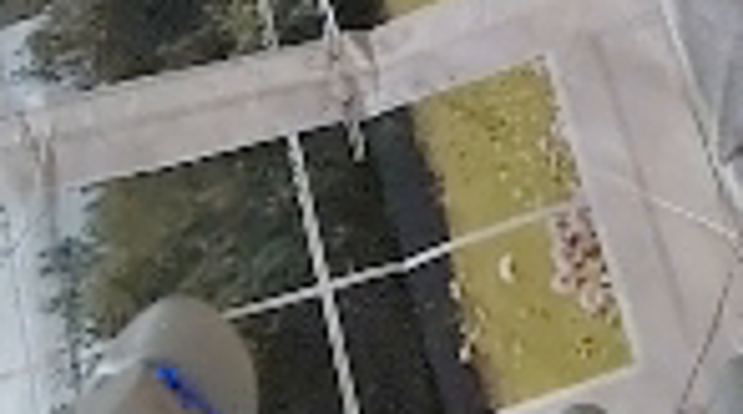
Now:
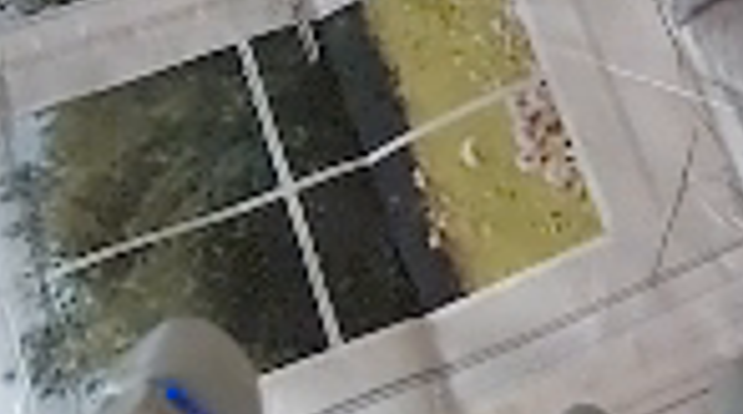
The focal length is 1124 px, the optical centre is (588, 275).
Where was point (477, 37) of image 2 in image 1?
[523, 154]
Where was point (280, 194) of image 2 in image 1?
[316, 291]
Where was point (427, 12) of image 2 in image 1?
[475, 124]
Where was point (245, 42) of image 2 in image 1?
[293, 136]
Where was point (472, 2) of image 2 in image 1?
[521, 118]
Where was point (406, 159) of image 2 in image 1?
[444, 269]
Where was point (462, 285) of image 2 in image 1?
[489, 402]
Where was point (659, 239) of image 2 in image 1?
[687, 374]
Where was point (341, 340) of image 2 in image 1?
out of view
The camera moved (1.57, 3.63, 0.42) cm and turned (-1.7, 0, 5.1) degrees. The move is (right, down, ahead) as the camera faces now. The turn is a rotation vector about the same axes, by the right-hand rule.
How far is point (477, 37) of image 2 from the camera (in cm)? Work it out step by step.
In image 1: (523, 154)
Lens distortion: small, but non-square pixels can throw off triangulation
Depth by eye ~ 52.1 cm
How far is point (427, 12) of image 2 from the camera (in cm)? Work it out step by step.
In image 1: (475, 124)
Lens distortion: small, but non-square pixels can throw off triangulation
Depth by eye ~ 52.7 cm
